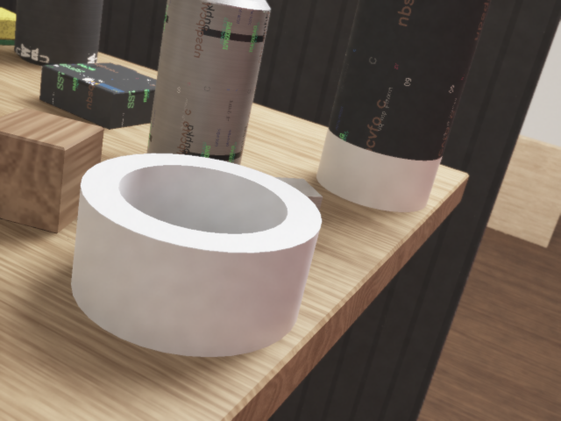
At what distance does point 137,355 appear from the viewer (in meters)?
0.253

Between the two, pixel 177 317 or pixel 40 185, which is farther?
pixel 40 185

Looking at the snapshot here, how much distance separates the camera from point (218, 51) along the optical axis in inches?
15.73

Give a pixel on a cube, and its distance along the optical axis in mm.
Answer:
[45,167], 318 mm

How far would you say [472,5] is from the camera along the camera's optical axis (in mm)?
418

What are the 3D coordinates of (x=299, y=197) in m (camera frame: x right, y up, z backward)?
(0.009, 0.006, -0.313)

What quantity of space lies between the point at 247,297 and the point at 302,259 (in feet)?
0.101

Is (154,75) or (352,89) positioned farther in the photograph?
(154,75)

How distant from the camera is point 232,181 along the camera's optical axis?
32.7 cm

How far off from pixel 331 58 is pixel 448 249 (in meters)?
0.315

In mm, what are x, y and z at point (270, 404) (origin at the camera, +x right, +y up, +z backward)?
(-4, -82, -273)

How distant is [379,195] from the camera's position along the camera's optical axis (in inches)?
18.12

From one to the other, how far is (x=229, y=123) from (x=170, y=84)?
45 millimetres

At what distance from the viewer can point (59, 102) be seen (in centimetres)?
52.5

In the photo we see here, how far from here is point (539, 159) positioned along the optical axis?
3.073 m

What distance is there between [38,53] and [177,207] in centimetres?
38.6

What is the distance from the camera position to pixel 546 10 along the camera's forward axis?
781mm

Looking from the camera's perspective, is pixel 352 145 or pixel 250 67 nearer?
pixel 250 67
